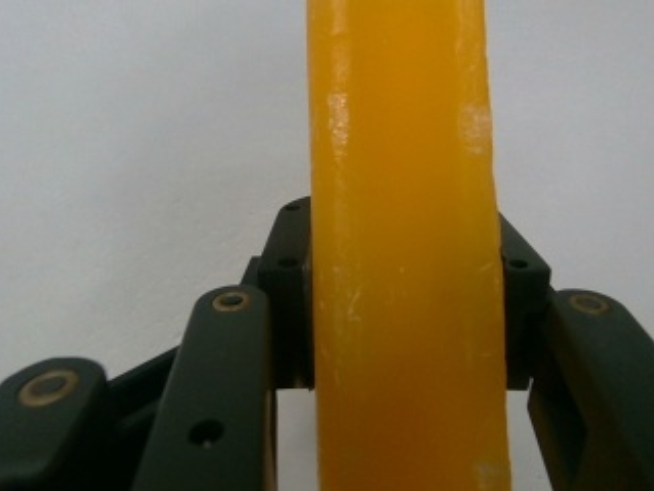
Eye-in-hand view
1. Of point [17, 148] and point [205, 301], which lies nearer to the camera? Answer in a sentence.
That would be point [205, 301].
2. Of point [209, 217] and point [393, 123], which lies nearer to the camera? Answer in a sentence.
That would be point [393, 123].
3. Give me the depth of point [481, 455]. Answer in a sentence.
I'd estimate 2.8 inches.
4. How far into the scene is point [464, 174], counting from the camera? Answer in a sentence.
It's roughly 3.0 inches from the lens.
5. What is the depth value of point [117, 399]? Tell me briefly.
Looks like 2.7 inches.
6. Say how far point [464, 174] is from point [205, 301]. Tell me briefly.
~2.0 inches
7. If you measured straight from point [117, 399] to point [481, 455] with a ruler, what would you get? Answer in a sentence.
They're about 2.3 inches apart.
